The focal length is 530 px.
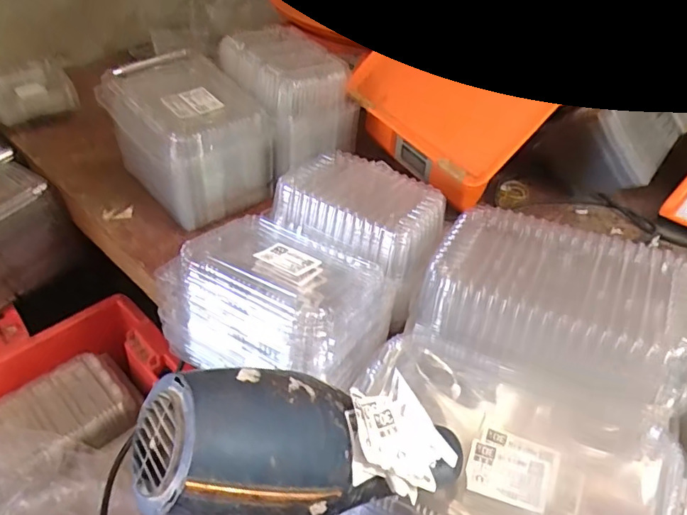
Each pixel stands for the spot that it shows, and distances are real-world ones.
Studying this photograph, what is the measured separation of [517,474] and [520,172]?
0.670 meters

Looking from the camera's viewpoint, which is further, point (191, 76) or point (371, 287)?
point (191, 76)

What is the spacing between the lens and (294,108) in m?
0.803

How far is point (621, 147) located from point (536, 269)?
1.242 feet

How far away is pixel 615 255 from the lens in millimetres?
542

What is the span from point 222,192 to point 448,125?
13.91 inches

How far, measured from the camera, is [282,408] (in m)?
0.276

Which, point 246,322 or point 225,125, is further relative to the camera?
point 225,125

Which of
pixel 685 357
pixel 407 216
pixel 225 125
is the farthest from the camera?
pixel 225 125

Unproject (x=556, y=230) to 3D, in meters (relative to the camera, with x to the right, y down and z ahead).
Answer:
(0.231, -0.029, 0.576)

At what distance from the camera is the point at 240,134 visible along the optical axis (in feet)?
2.558

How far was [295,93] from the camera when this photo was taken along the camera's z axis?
792 mm

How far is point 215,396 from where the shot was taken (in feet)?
0.854

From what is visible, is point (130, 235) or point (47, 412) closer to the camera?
point (130, 235)

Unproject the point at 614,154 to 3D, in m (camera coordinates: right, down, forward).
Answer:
(0.408, -0.154, 0.800)

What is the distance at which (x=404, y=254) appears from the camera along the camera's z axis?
599 millimetres

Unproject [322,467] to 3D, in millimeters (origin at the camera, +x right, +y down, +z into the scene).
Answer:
(-11, 110, 277)

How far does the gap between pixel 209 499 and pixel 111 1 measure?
1640 millimetres

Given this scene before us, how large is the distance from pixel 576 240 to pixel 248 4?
1.240 metres

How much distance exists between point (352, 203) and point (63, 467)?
58.1cm

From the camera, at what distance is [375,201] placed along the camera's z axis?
2.092ft

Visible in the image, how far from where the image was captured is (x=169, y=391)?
268 millimetres

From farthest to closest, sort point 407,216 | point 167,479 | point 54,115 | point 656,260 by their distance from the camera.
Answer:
point 54,115, point 407,216, point 656,260, point 167,479
